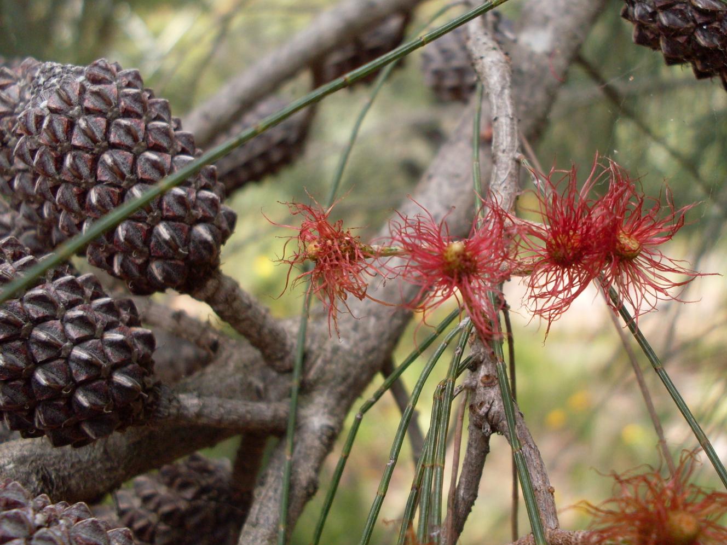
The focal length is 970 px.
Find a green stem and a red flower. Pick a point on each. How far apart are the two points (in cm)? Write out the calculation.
Green stem: pixel (399, 439), depth: about 10.0 cm
Red flower: pixel (563, 243), depth: about 10.7 cm
Gap across the image: about 2.7 cm
Depth gap = 10.7 - 10.0 = 0.7 cm
Straight-line distance = sqrt(gap across the image^2 + depth gap^2) = sqrt(2.7^2 + 0.7^2) = 2.8 cm
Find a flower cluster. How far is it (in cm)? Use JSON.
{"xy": [491, 251], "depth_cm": 10.3}
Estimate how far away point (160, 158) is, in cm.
11.1
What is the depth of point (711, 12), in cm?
10.7
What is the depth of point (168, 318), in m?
0.141
